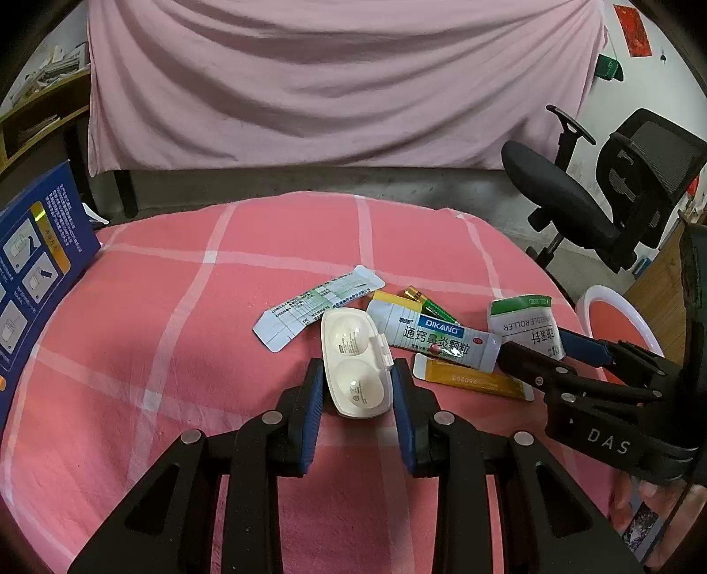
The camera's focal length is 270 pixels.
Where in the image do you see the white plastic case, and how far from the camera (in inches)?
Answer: (x=356, y=363), 5 inches
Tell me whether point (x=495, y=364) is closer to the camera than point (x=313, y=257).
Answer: yes
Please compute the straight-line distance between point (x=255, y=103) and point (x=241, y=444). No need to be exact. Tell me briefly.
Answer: Somewhere around 35 inches.
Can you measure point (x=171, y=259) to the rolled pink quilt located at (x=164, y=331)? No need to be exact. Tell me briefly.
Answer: I can't spot any rolled pink quilt.
